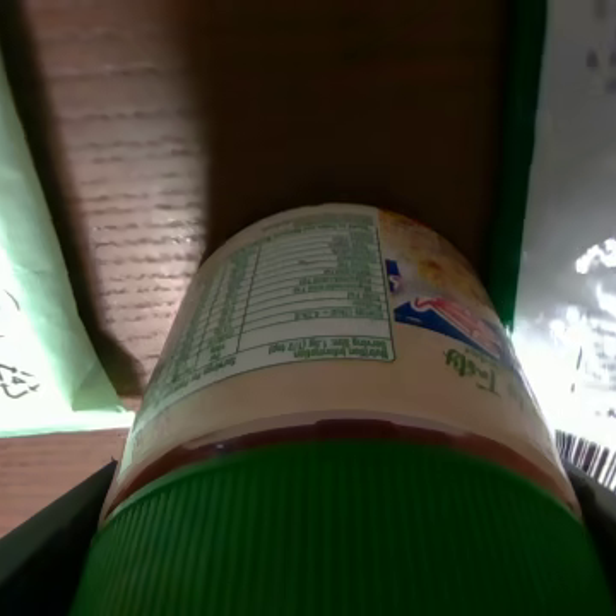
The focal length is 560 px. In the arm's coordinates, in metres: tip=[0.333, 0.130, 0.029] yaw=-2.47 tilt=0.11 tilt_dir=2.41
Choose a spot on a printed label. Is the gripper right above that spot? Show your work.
Printed label: at (336, 343)
Spot straight below the gripper: (328, 415)
Error right in the image: about 0.001 m
Error up in the image: about 0.039 m
Image right, in the arm's axes = (cos(yaw), sin(yaw)) = (cos(-2.47), sin(-2.47)) = (-0.783, -0.622)
Image up, in the arm's axes = (-sin(yaw), cos(yaw)) = (0.622, -0.783)
Move = error right * image right + error up * image up = 0.001 * (-0.783, -0.622) + 0.039 * (0.622, -0.783) = (0.023, -0.031) m
Goal = tip + move = (0.333, 0.130) + (0.023, -0.031) = (0.356, 0.099) m
Distance to move = sqrt(0.023^2 + (-0.031)^2) = 0.039 m
Lined up (within 0.02 m)? 0.039 >= 0.02, so no
